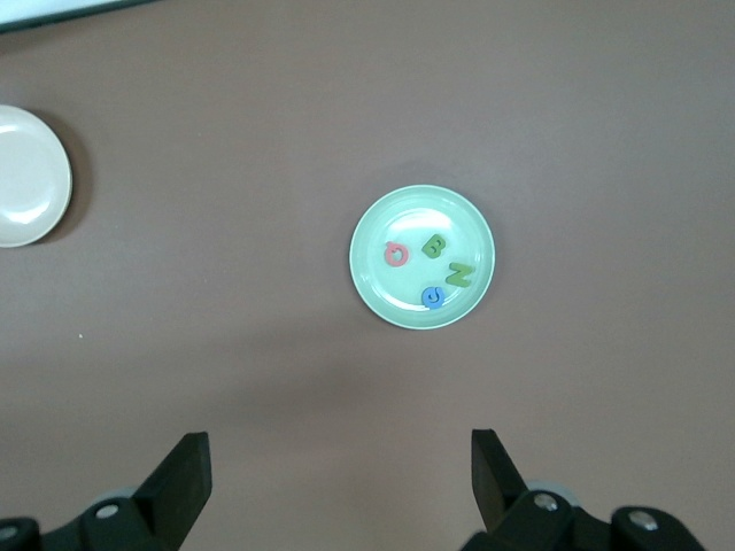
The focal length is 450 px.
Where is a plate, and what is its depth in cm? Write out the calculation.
Position in the image: (422, 247)
Endpoints: (349, 257), (494, 257)
Size in pixels = 494 - 349 = 145 px
Actual size ~ 19.9 cm
Depth = focal length * actual size / size in pixels = 450 * 19.9 / 145 = 61.8 cm
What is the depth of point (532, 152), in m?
0.612
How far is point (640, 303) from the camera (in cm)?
62.0
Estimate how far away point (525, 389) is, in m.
0.638
